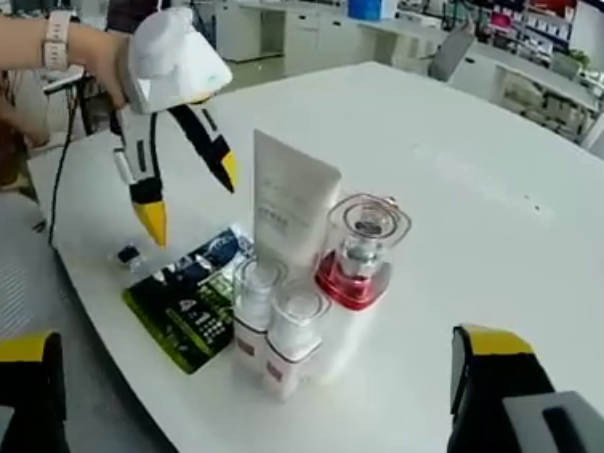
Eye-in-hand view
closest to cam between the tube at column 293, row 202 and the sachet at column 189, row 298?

The tube

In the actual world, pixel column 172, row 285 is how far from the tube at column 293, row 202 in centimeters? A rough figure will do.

About 19 cm

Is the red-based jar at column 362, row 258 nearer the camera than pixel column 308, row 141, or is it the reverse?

The red-based jar at column 362, row 258

